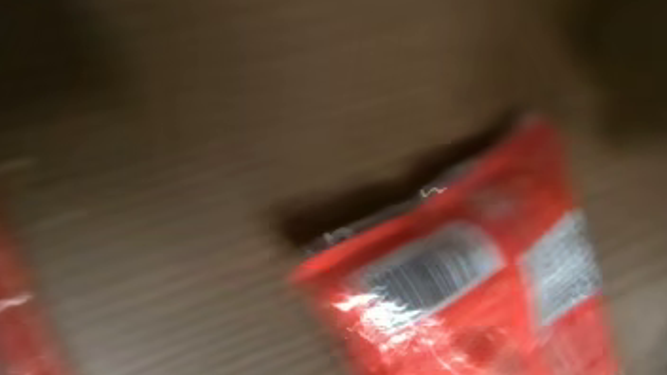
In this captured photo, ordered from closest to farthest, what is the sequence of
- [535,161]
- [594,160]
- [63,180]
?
[63,180], [535,161], [594,160]

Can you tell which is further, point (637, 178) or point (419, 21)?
point (637, 178)

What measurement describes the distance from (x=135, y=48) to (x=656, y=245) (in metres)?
0.23

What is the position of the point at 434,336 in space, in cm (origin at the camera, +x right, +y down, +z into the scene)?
(3.0, 4.4, 17.9)

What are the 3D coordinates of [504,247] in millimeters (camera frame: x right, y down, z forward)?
(53, 19, 190)

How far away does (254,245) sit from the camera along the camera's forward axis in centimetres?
18.4

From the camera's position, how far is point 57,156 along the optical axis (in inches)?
6.24

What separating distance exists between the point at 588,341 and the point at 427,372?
6.9 cm

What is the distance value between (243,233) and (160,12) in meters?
0.07

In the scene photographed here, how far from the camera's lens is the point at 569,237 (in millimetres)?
207

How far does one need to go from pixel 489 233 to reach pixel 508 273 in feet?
0.05

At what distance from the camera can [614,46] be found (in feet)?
0.84

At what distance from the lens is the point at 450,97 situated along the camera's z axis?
21.7 cm

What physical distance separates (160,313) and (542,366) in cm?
12.4

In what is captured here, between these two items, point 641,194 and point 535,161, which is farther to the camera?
point 641,194

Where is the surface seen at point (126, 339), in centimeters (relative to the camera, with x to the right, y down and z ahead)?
(-5.7, 4.2, 16.7)

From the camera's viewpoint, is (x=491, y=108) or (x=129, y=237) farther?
(x=491, y=108)

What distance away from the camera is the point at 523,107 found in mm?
233

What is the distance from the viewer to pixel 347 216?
19.9 centimetres

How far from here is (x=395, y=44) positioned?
206 mm

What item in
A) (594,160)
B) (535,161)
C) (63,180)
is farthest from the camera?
(594,160)

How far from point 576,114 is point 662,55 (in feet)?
0.19

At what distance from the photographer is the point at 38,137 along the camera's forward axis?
0.16 meters
